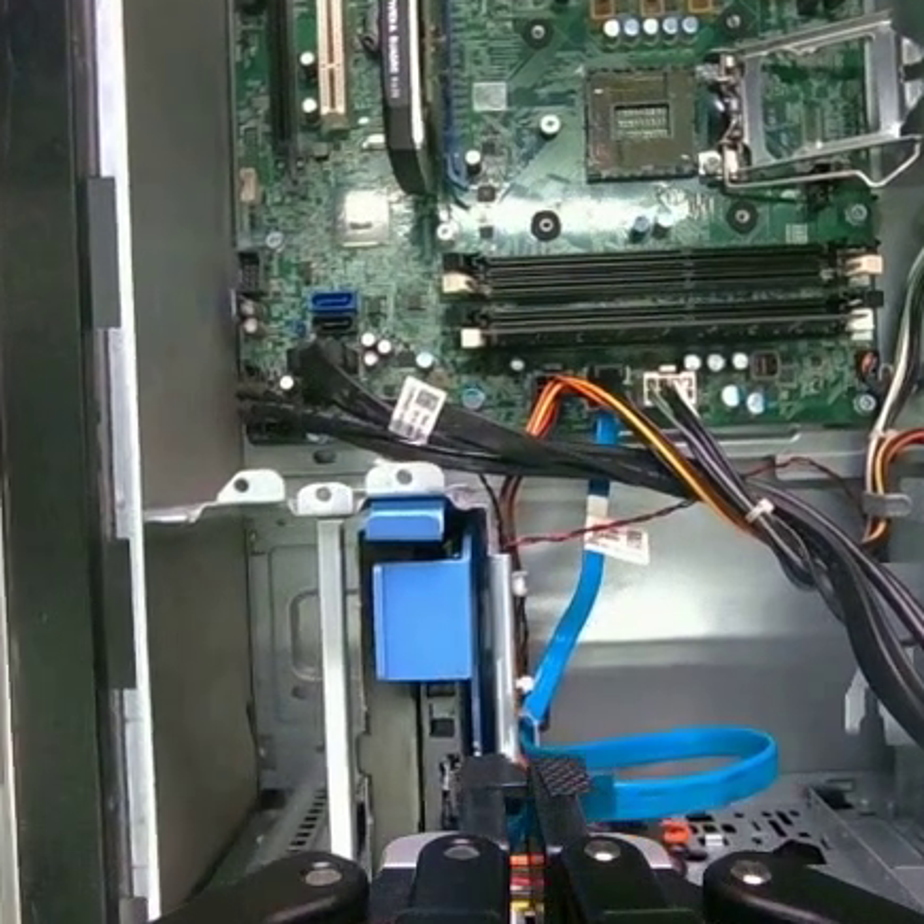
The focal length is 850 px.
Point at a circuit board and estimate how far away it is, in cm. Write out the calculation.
Location: (563, 238)
Edges: (236, 189), (867, 189)
Size in pixels = 867 - 236 = 631 px
Real size ≈ 24.3 cm
Distance = focal length · real size / size in pixels = 850 · 24.3 / 631 = 32.7 cm
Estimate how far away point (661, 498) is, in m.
0.291
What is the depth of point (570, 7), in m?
0.325
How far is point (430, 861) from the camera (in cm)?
11.0
